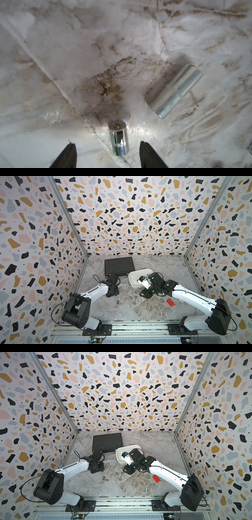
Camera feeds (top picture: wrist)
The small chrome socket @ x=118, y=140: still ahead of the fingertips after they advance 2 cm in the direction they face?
nope
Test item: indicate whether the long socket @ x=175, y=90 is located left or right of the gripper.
Right, as far as I can tell.
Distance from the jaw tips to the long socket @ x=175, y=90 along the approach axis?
The long socket @ x=175, y=90: 2.3 cm.
